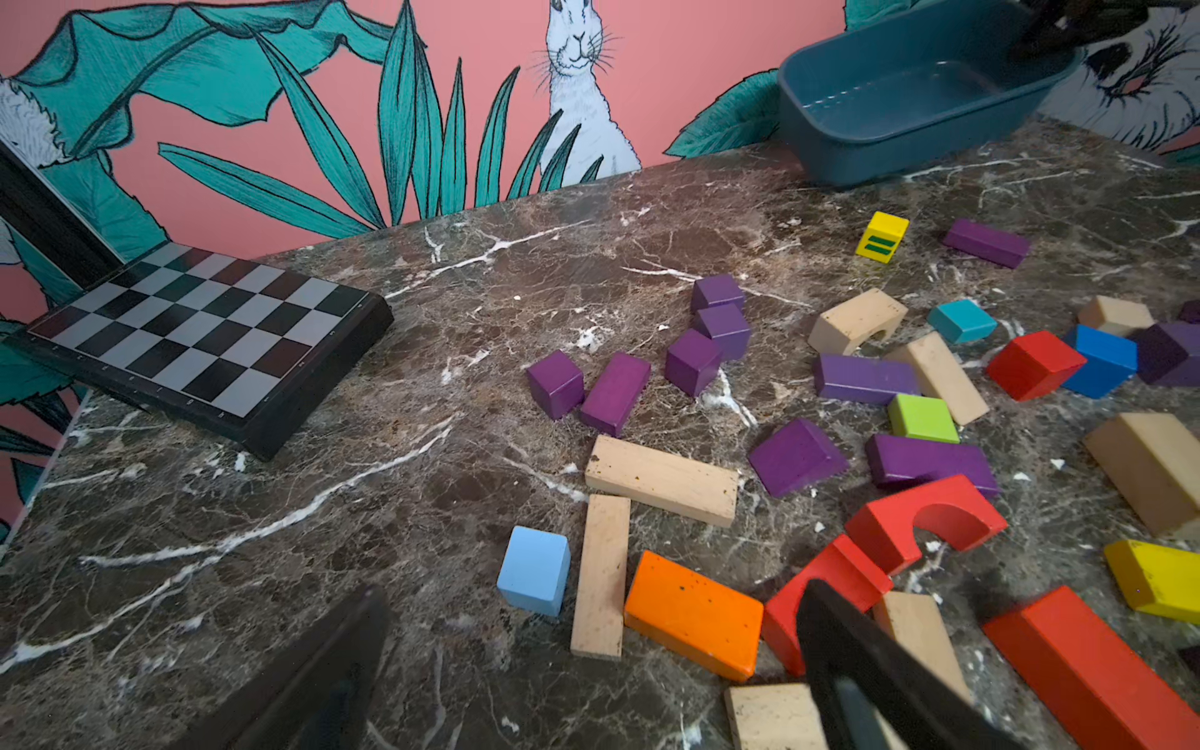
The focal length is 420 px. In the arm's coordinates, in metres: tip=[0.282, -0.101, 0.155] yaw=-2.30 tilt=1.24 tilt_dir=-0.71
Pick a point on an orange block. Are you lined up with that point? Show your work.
Orange block: at (689, 613)
Spot straight below the gripper: (606, 702)
Offset right in the image ≈ 0.039 m
Offset up in the image ≈ 0.027 m
Image right, in the arm's axes = (cos(yaw), sin(yaw)) = (cos(-2.30), sin(-2.30)) = (-0.666, -0.746)
Image up, in the arm's axes = (-sin(yaw), cos(yaw)) = (0.746, -0.666)
Move = offset right × image right + offset up × image up = 0.039 × (-0.666, -0.746) + 0.027 × (0.746, -0.666) = (-0.006, -0.047) m
New position = tip + move = (0.282, -0.101) + (-0.006, -0.047) = (0.276, -0.148) m
Length of the move = √((-0.006)² + (-0.047)²) = 0.047 m
Lined up (within 0.02 m)? 0.047 ≥ 0.02, so no
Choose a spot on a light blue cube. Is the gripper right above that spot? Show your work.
Light blue cube: at (535, 566)
Spot straight below the gripper: (606, 702)
Offset right in the image ≈ -0.033 m
Offset up in the image ≈ 0.048 m
Image right, in the arm's axes = (cos(yaw), sin(yaw)) = (cos(-2.30), sin(-2.30)) = (-0.666, -0.746)
Image up, in the arm's axes = (-sin(yaw), cos(yaw)) = (0.746, -0.666)
Move = offset right × image right + offset up × image up = -0.033 × (-0.666, -0.746) + 0.048 × (0.746, -0.666) = (0.058, -0.007) m
New position = tip + move = (0.282, -0.101) + (0.058, -0.007) = (0.340, -0.108) m
Length of the move = √(0.058² + (-0.007)²) = 0.058 m
Lined up (within 0.02 m)? 0.058 ≥ 0.02, so no
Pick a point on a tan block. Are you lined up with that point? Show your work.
Tan block: at (847, 324)
Spot straight below the gripper: (606, 702)
Offset right in the image ≈ 0.183 m
Offset up in the image ≈ 0.201 m
Image right, in the arm's axes = (cos(yaw), sin(yaw)) = (cos(-2.30), sin(-2.30)) = (-0.666, -0.746)
Image up, in the arm's axes = (-sin(yaw), cos(yaw)) = (0.746, -0.666)
Move = offset right × image right + offset up × image up = 0.183 × (-0.666, -0.746) + 0.201 × (0.746, -0.666) = (0.028, -0.270) m
New position = tip + move = (0.282, -0.101) + (0.028, -0.270) = (0.310, -0.371) m
Length of the move = √(0.028² + (-0.270)²) = 0.271 m
Lined up (within 0.02 m)? 0.271 ≥ 0.02, so no
